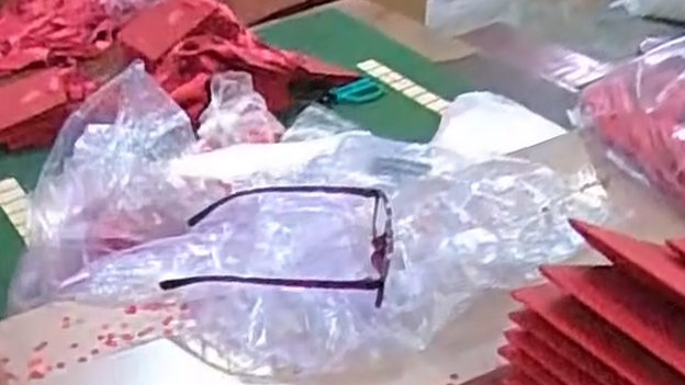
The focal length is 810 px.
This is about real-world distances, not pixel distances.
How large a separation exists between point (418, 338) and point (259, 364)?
0.100 m

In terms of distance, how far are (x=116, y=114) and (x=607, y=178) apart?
422 millimetres

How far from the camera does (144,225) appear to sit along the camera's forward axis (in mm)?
682

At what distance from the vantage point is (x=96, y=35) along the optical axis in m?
1.612

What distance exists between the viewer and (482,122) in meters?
0.980

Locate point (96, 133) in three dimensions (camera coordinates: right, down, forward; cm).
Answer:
(-21.4, -5.1, 69.8)

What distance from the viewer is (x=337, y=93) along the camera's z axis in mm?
1340

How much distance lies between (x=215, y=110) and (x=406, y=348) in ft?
2.257

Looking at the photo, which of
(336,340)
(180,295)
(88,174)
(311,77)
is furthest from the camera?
(311,77)

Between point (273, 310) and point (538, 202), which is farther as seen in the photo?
point (538, 202)

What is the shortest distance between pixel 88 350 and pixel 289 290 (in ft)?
0.445

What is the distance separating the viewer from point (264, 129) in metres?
1.120

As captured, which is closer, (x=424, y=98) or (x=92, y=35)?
(x=424, y=98)

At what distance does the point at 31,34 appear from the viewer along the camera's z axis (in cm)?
154.1

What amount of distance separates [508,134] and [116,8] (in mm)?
1005

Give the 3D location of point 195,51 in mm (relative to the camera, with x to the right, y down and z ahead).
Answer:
(-232, -223, 1285)

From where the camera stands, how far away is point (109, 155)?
67.3 cm

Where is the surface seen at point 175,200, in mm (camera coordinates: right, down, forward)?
(-152, 7, 729)

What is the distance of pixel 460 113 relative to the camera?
1001 millimetres

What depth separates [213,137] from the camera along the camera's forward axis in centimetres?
110.8

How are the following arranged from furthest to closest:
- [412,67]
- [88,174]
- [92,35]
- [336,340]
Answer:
[412,67], [92,35], [88,174], [336,340]

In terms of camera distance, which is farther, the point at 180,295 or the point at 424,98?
the point at 424,98

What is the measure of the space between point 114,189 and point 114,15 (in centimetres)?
107.7
